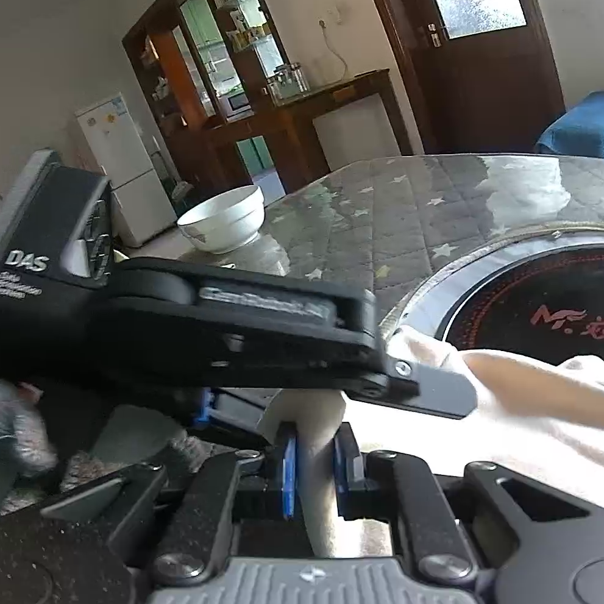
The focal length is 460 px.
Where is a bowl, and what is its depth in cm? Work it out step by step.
Pixel: (226, 222)
Edges: (188, 238), (263, 205)
Apparent span = √((263 - 188)² + (238 - 205)²) = 82 px
Actual span ≈ 11.4 cm
Depth = focal length · actual span / apparent span = 460 · 11.4 / 82 = 64.0 cm
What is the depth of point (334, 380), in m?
0.14
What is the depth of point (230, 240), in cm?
60.3
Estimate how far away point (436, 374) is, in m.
0.16
